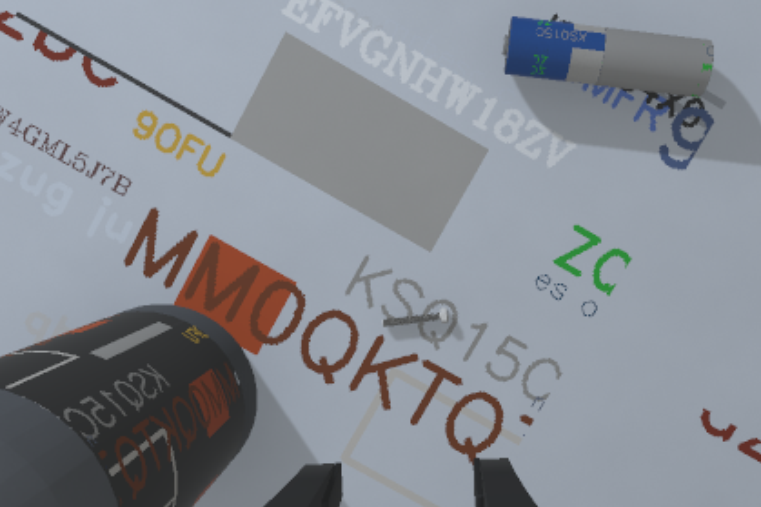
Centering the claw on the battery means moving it 60 mm to the right and 101 mm up.
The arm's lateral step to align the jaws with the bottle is 70 mm to the left.
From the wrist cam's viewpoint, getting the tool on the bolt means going up.
